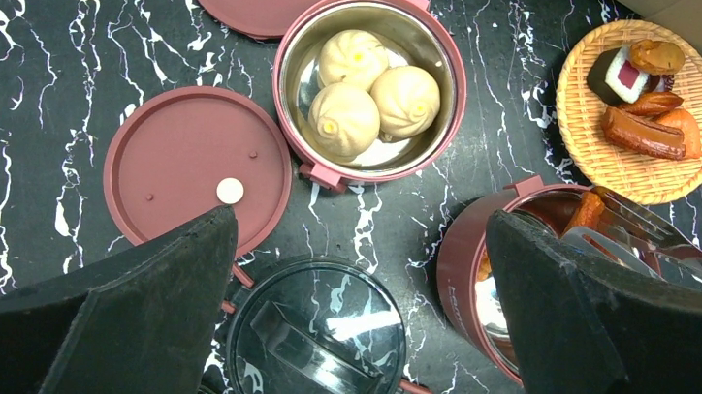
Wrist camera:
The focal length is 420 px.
The fingertips would draw level with the woven plate at 632,185 after a forward move of 152 millimetres.
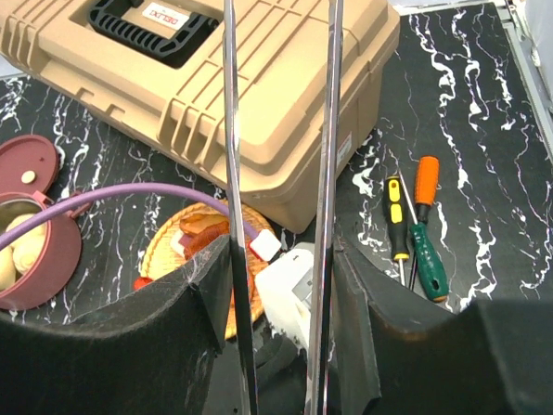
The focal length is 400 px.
The fingertips would draw level with the flat orange woven plate at 157,260 after a forward move of 187 millimetres.
